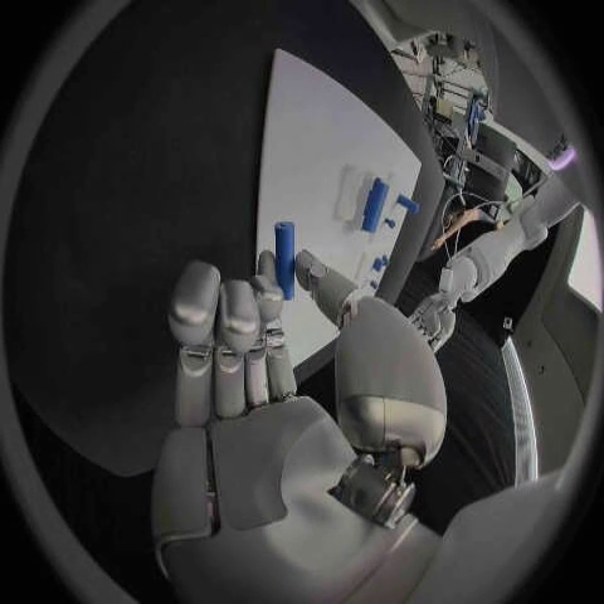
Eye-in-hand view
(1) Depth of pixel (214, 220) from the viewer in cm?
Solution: 12.7 centimeters.
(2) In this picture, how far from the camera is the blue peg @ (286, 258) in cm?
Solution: Estimated at 13.1 centimeters.
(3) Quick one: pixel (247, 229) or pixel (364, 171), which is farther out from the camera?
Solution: Pixel (364, 171) is the farther one.
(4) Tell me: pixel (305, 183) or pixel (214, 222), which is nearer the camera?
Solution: The closer one is pixel (214, 222).
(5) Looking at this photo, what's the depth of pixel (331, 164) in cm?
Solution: 16.6 centimeters from the camera.
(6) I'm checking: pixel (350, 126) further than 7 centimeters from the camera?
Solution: Yes
